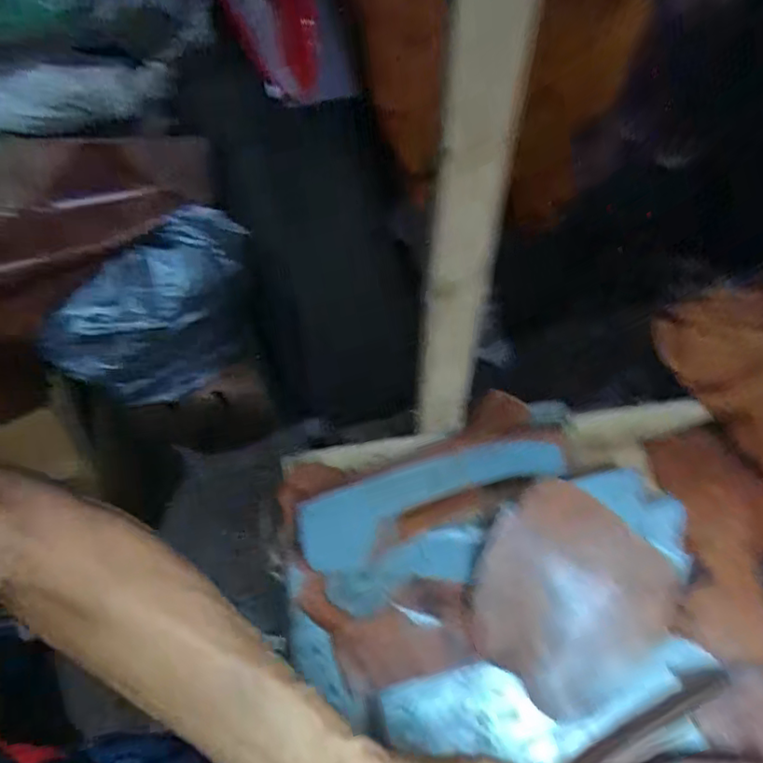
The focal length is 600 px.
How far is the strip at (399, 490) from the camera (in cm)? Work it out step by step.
Endpoints: (300, 548), (559, 448)
Physical size ≈ 22.7 cm
Size in pixels = sqrt((559 - 300)^2 + (548 - 448)^2) = 278 px
Distance = focal length * physical size / size in pixels = 600 * 22.7 / 278 = 49.0 cm
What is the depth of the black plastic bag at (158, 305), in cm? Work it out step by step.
Endpoints: (58, 371), (246, 233)
Physical size ≈ 44.4 cm
Size in pixels = sqrt((246 - 58)^2 + (371 - 233)^2) = 233 px
Distance = focal length * physical size / size in pixels = 600 * 44.4 / 233 = 114.3 cm
